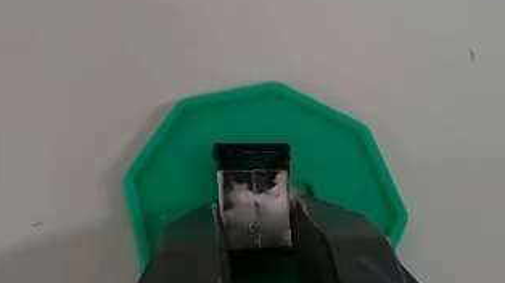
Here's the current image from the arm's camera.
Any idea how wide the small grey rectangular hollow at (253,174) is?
0.5 inches.
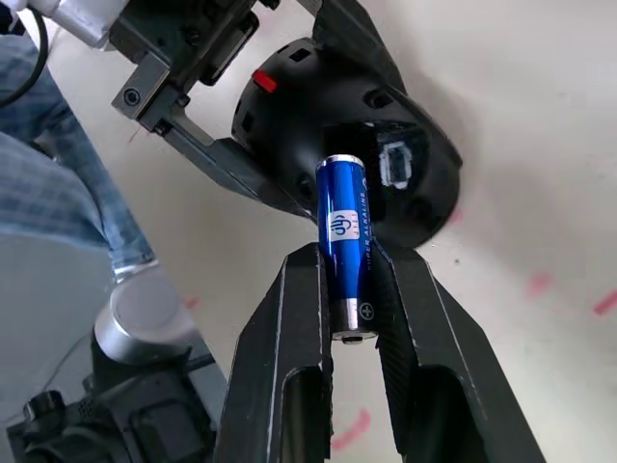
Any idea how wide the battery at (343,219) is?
0.5 inches.
